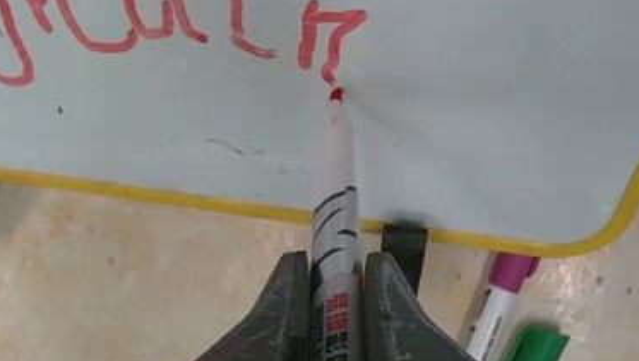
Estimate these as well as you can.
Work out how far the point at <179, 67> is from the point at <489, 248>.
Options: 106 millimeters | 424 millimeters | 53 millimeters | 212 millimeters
106 millimeters
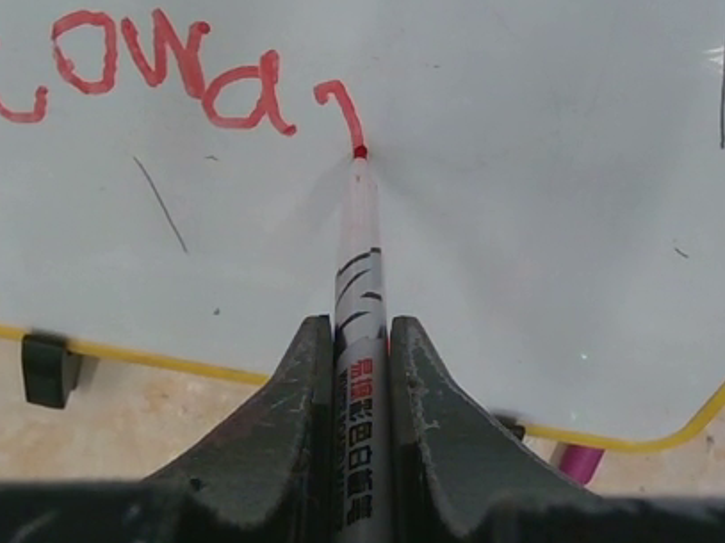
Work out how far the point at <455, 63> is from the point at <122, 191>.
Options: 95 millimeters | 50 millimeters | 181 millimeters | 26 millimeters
95 millimeters
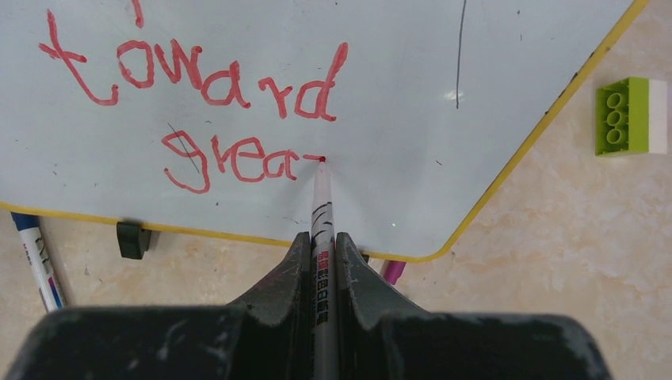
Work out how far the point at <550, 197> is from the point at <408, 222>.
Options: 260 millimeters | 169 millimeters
169 millimeters
